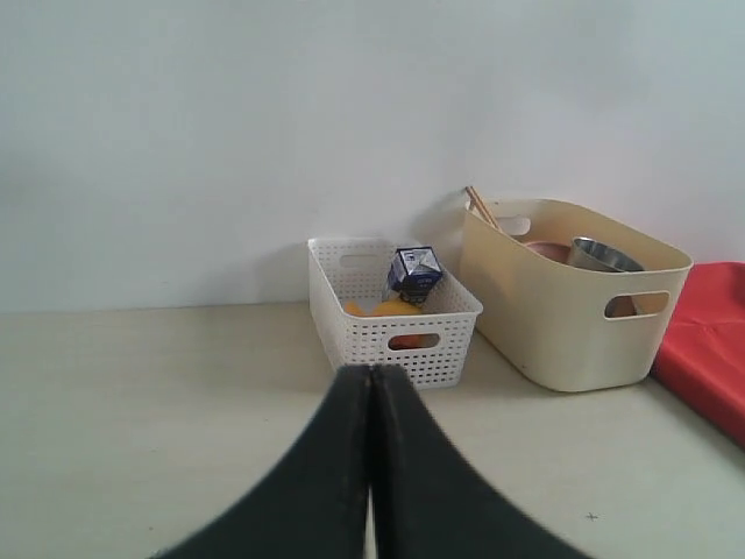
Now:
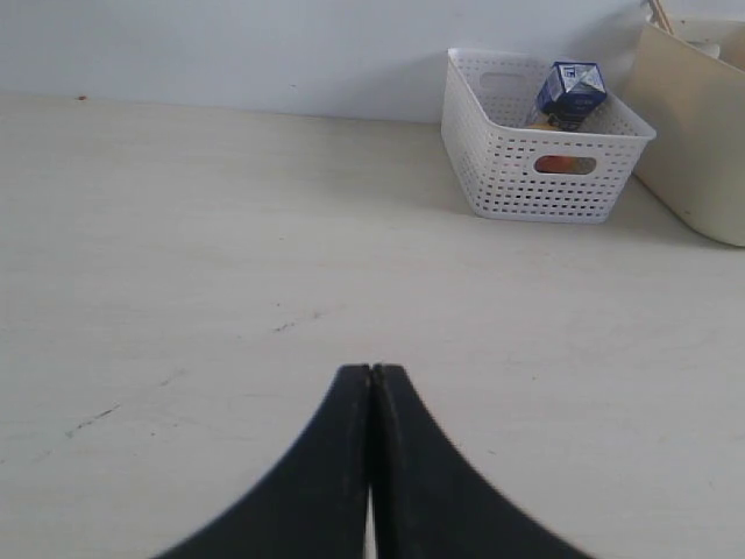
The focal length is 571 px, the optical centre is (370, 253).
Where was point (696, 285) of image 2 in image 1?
[537, 438]
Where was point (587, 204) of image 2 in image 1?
[439, 371]
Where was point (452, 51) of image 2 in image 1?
[311, 241]
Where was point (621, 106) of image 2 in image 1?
[454, 282]
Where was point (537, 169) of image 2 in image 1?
[391, 347]
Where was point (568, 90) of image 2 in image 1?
[410, 272]
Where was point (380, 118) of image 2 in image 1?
[252, 301]
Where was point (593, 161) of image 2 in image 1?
[436, 335]
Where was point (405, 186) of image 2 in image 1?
[278, 372]
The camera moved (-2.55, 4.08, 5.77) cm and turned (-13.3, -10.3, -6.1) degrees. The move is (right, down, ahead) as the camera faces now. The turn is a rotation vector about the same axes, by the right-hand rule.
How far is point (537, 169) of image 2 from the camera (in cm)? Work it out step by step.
In image 1: (391, 347)
Lens distortion: small
With the camera's turn undone = (391, 347) rotated by (13.3, 10.3, 6.1) degrees = (492, 221)
Parallax in y = 221 - 169 = 52 px
Pixels from centre = 221 - 253 = -32 px
Depth = (focal length · move down - pixels from centre · move ahead) / parallax = (571 · 4.08 - (-32) · 5.77) / 52 = (2329.68 - (-184.64)) / 52 = 2514.32 / 52 = 48.4 cm
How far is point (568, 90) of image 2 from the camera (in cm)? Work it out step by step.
In image 1: (410, 272)
Lens distortion: small
With the camera's turn undone = (410, 272) rotated by (13.3, 10.3, 6.1) degrees = (523, 146)
Parallax in y = 146 - 90 = 56 px
Pixels from centre = 146 - 253 = -107 px
Depth = (focal length · move down - pixels from centre · move ahead) / parallax = (571 · 4.08 - (-107) · 5.77) / 56 = (2329.68 - (-617.39)) / 56 = 2947.07 / 56 = 52.6 cm
